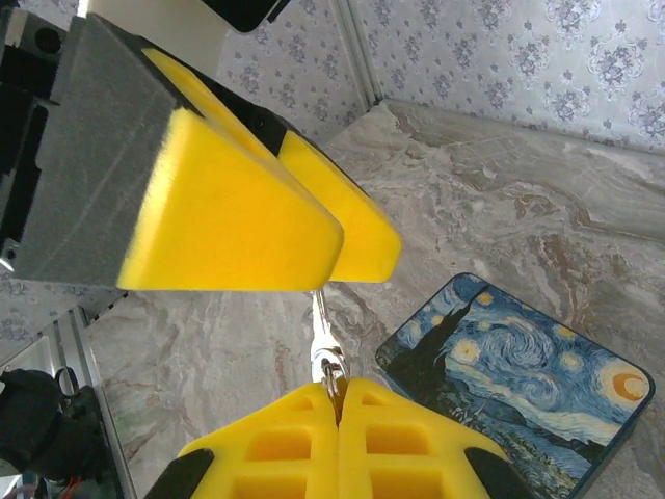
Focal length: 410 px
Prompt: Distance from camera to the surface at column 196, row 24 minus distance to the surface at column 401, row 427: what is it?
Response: 6.0 cm

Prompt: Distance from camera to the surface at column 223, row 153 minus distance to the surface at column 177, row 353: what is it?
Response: -48.5 cm

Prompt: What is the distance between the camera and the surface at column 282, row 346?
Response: 50.3 cm

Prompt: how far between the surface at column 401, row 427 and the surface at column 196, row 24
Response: 13.3 cm

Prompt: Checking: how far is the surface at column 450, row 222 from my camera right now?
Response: 55.1 cm

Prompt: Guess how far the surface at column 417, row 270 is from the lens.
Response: 51.3 cm

